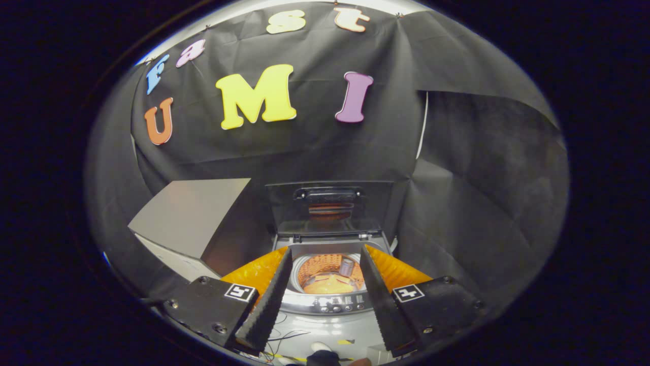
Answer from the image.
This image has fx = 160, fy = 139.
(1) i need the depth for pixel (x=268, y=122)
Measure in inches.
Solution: around 25.1 in
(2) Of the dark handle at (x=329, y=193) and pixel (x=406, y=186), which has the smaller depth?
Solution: the dark handle at (x=329, y=193)
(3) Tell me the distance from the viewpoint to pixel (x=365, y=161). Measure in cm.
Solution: around 78.7 cm
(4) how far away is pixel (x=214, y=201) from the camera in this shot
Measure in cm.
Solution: around 32.0 cm
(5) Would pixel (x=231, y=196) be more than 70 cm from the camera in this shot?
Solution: no
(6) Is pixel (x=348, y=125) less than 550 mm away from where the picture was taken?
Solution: no
